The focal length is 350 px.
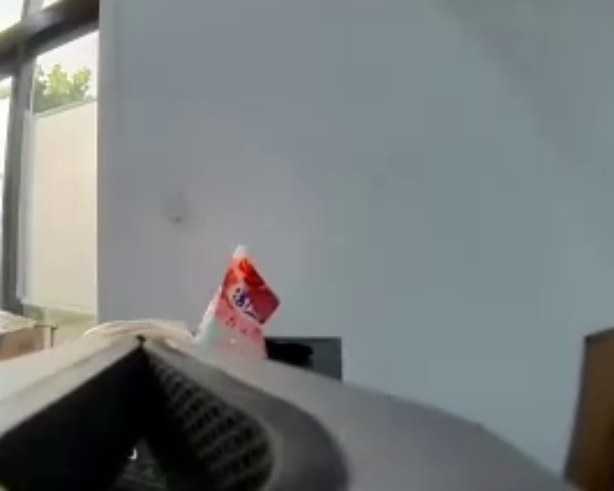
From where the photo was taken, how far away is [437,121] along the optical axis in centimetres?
117.5

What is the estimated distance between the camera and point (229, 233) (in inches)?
48.68

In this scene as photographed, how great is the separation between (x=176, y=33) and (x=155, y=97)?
308 mm

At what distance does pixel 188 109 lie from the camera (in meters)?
1.233

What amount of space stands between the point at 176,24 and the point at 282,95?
1.952ft

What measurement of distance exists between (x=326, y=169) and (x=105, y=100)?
3.303 feet

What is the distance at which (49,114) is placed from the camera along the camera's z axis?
168.5cm

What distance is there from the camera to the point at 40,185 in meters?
1.688

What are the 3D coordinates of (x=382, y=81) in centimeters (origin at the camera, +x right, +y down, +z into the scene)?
(28.6, -53.9, 118.2)

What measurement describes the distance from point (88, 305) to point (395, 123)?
5.585 ft

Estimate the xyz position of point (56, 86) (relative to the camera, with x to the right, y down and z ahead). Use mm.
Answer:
(-1561, -1025, 1687)

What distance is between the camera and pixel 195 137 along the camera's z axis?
1.237m

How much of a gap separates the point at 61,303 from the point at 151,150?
1.154 metres

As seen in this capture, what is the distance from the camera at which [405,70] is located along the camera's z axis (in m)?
1.174

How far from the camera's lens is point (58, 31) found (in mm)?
1618

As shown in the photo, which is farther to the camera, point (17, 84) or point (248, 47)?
point (17, 84)

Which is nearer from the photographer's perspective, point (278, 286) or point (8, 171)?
point (278, 286)

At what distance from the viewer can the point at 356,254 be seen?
1.208 m

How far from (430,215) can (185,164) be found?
0.866 meters

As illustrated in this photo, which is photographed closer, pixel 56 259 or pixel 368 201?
pixel 368 201

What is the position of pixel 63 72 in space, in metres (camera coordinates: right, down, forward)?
(-1.509, -1.120, 1.681)
